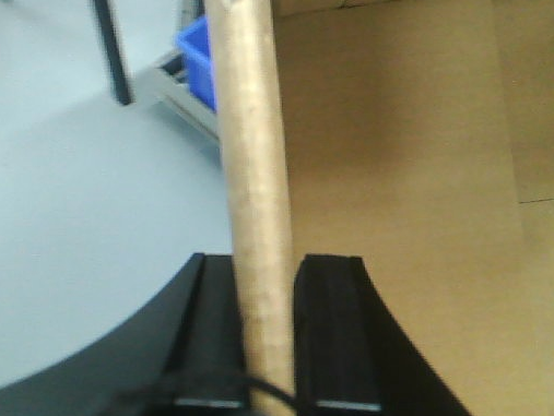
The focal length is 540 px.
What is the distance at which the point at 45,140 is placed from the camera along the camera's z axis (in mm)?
1402

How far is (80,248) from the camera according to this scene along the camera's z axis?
1299 mm

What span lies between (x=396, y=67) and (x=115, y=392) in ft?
0.935

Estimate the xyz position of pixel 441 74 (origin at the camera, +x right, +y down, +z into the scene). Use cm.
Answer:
(9.7, -7.9, 32.1)

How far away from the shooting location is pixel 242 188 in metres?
0.097

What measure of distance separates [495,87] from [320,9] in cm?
11.4

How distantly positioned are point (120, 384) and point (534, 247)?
12.22 inches

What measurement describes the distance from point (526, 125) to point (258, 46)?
282 millimetres

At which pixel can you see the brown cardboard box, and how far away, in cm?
[397,157], 31.4 cm

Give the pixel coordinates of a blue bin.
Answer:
(198, 60)

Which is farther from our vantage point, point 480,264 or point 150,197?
point 150,197

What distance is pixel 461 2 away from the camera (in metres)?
0.326

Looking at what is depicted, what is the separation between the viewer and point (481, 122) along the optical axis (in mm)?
322

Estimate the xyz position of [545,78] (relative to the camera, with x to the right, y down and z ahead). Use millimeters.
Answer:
(164, -80, 334)

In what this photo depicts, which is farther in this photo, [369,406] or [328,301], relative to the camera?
[328,301]

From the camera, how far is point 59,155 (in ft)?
4.556

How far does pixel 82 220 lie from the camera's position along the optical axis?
1.317 meters

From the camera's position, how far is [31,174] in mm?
1357

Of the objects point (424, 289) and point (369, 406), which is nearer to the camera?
point (369, 406)
